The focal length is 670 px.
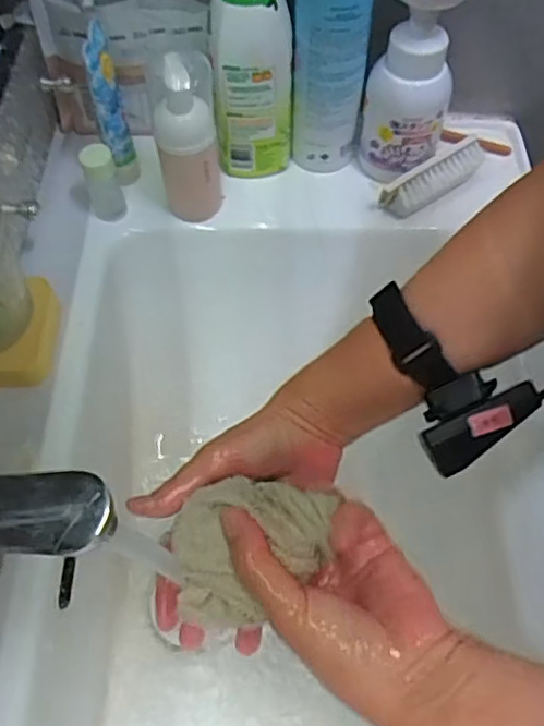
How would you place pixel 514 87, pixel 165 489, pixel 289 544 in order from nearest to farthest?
pixel 289 544 < pixel 165 489 < pixel 514 87

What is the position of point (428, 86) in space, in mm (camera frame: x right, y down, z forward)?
(122, -214, 508)

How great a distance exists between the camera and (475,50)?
1.792ft

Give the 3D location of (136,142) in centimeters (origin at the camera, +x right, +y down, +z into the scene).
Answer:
(-12.6, -20.6, 61.1)

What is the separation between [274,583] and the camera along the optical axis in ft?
1.121

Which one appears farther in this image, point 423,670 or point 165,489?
point 165,489

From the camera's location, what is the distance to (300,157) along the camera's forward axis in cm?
57.8

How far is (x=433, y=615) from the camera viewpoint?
0.337 metres

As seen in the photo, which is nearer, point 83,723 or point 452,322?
point 452,322

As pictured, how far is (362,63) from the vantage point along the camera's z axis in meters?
0.499

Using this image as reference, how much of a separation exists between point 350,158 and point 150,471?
33.6 cm

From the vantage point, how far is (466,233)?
38.6 centimetres

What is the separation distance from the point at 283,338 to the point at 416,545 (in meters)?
0.220

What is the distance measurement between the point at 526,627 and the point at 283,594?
199 mm

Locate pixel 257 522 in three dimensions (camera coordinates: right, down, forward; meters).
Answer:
(-0.007, 0.082, 0.354)

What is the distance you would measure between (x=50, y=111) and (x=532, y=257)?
441mm

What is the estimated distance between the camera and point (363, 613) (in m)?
0.338

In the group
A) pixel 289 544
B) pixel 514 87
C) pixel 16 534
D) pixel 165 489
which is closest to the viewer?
pixel 16 534

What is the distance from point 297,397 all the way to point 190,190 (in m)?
0.248

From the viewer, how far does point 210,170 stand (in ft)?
1.881

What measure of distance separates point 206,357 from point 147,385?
5.9 centimetres

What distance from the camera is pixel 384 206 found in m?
0.571

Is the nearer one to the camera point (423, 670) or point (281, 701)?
point (423, 670)
